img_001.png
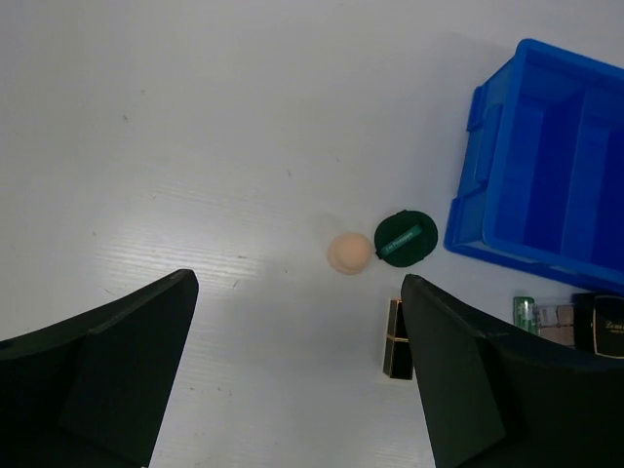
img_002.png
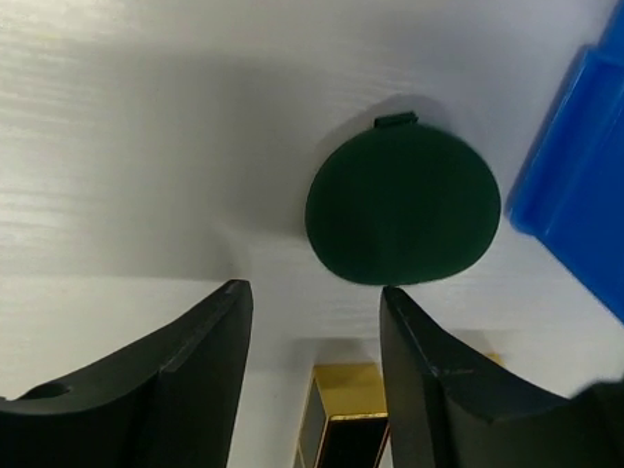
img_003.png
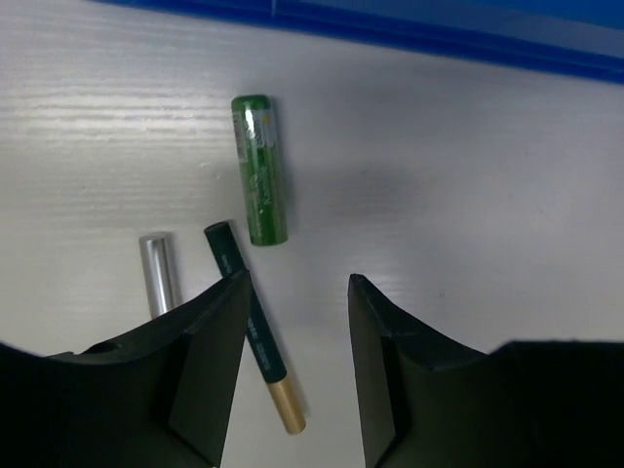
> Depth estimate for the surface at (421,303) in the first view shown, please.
0.123 meters.
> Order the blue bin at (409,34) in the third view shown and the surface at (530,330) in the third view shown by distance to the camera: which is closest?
The nearer one is the blue bin at (409,34) in the third view shown.
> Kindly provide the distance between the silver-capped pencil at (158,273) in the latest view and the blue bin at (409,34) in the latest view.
Roughly 0.158 meters.
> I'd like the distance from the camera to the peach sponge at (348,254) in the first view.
Somewhere near 0.368 meters.
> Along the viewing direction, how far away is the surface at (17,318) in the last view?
Close to 0.193 meters.
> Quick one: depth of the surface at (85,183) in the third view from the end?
Its depth is about 0.361 meters.
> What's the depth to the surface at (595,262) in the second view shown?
Roughly 0.130 meters.
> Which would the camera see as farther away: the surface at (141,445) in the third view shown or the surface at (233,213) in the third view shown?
The surface at (233,213) in the third view shown lies farther out.
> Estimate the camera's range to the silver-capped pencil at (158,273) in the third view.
0.185 meters.
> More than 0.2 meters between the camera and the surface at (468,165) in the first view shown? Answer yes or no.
Yes
